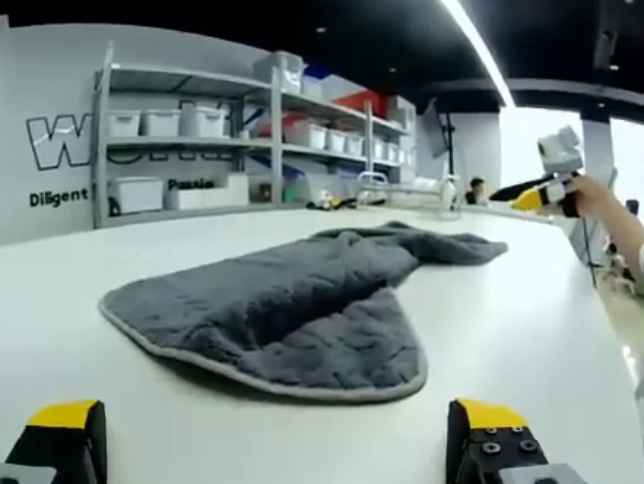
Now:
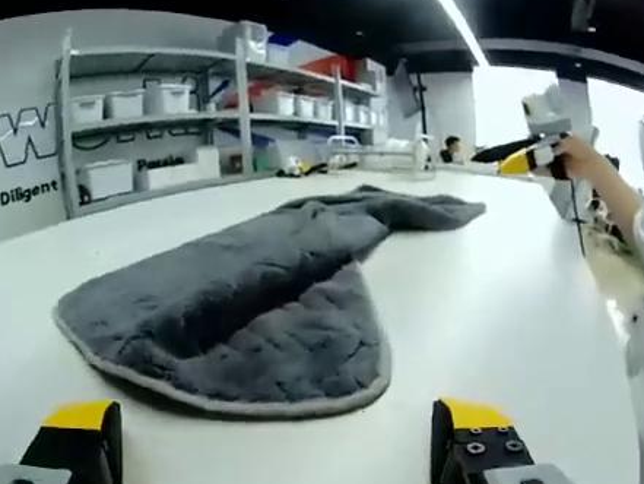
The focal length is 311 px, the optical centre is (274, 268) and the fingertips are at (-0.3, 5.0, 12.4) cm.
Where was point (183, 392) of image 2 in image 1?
[248, 376]
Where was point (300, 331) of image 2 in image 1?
[347, 335]
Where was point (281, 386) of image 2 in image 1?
[336, 376]
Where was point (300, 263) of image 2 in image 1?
[345, 281]
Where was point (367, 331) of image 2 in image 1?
[406, 338]
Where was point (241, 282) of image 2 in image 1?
[297, 290]
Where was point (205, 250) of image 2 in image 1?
[247, 266]
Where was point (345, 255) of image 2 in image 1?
[381, 279]
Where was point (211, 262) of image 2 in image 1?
[255, 276]
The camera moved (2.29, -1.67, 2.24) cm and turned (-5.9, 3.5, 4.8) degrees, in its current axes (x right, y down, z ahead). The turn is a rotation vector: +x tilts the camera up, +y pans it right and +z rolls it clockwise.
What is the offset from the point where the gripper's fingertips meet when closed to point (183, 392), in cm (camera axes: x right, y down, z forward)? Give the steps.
Same point in image 1: (248, 376)
Lens distortion: too large to triangulate
Depth ≈ 13.0 cm
Right of the camera ≈ -4.2 cm
Down from the camera ≈ 5.7 cm
Offset = (right, down, depth) - fingertips = (-4.2, 5.7, 13.0) - (-0.3, 5.0, 12.4) = (-3.9, 0.7, 0.6) cm
Would the fingertips close on that exact spot? maybe
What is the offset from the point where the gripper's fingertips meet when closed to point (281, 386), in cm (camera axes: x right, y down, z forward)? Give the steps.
Same point in image 1: (336, 376)
Lens distortion: small
Corrected for the turn = (336, 376) rotated by (5.9, -3.5, -4.8) degrees = (322, 336)
Shift in y = 336 - 386 = -50 px
Pixels from centre = 336 - 268 = 68 px
Depth = (focal length * move down - pixels from centre * move ahead) / shift = (311 * (-1.67) - 68 * 2.24) / (-50) = (-519.37 - 152.32) / (-50) = -671.69 / (-50) = 13.4 cm
Right of the camera ≈ 0.3 cm
Down from the camera ≈ 5.3 cm
Offset = (right, down, depth) - fingertips = (0.3, 5.3, 13.4) - (-0.3, 5.0, 12.4) = (0.6, 0.3, 1.0) cm
Would the fingertips close on that exact spot? maybe
